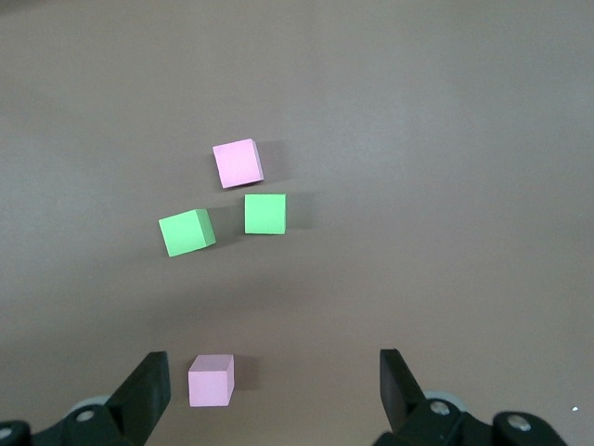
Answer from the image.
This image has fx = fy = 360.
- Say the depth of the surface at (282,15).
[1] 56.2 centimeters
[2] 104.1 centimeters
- [1]
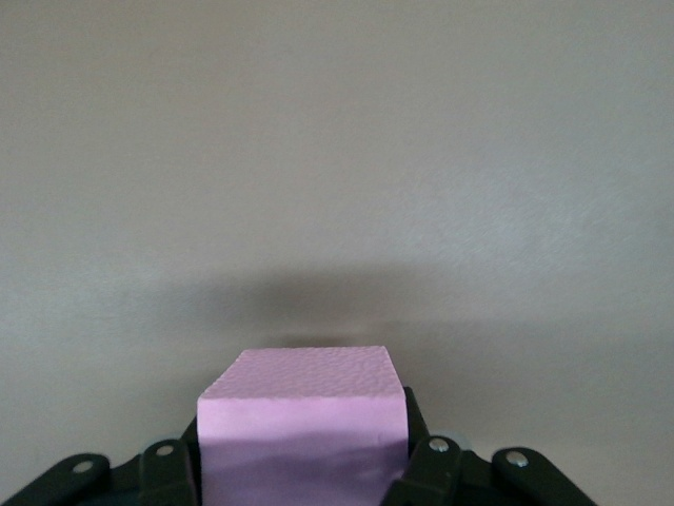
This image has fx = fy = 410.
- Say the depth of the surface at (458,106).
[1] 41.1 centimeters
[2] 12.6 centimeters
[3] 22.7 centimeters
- [3]
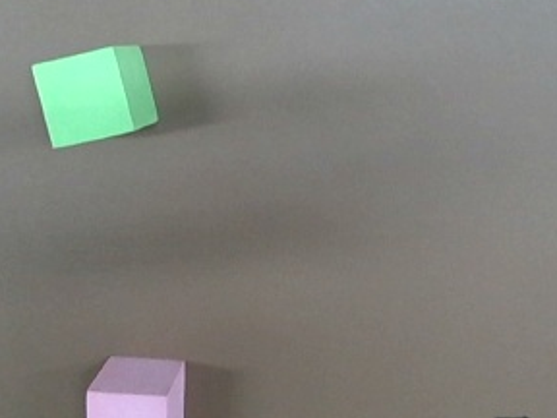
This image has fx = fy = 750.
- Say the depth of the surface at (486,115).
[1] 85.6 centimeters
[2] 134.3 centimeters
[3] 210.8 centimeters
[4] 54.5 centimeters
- [4]
